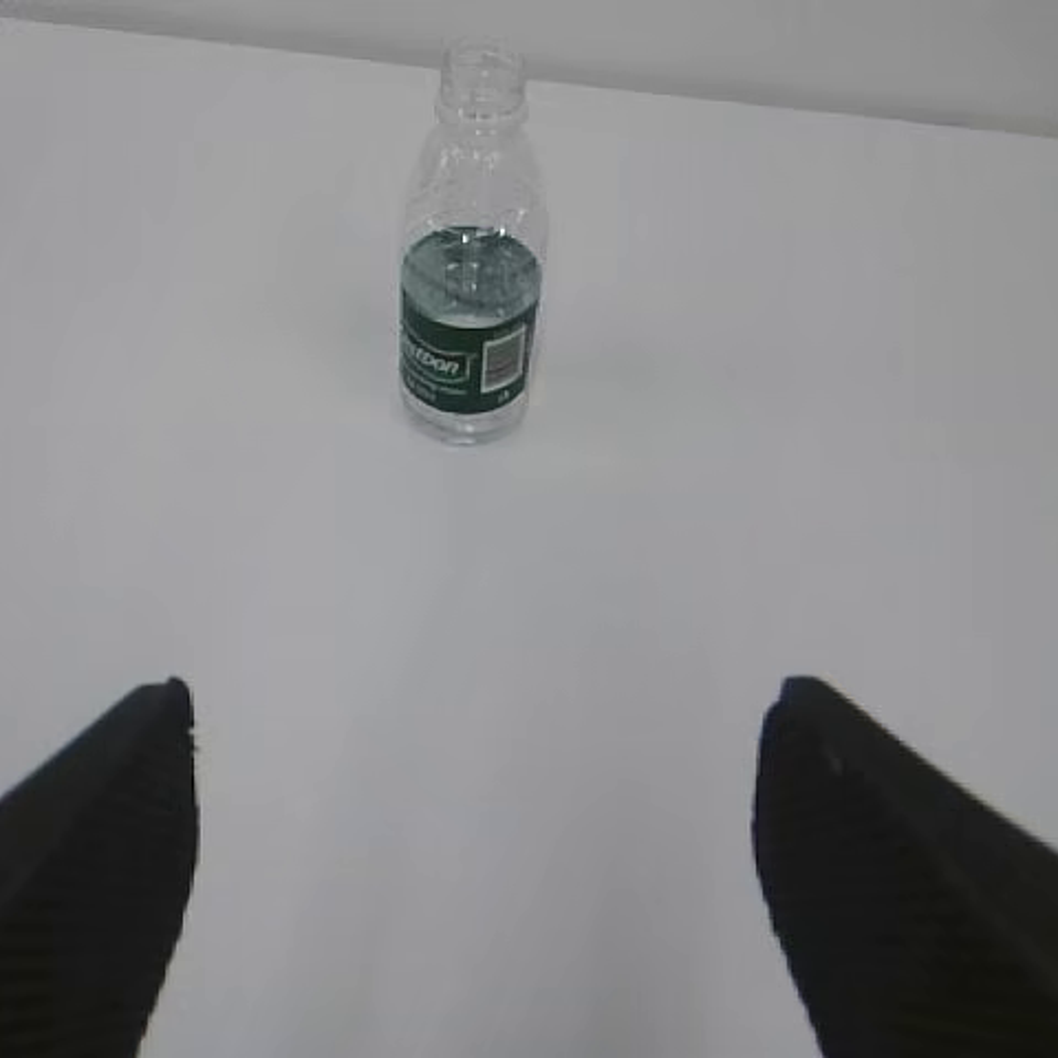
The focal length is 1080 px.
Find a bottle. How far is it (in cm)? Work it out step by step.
Pixel: (472, 221)
Opposite edges: (405, 239), (546, 246)
Apparent span = sqrt((546 - 405)^2 + (246 - 239)^2) = 141 px
Actual span ≈ 5.5 cm
Distance = focal length * actual span / apparent span = 1080 * 5.5 / 141 = 42.1 cm
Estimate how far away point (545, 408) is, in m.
0.508
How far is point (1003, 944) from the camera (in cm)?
7.1
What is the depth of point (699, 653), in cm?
43.0
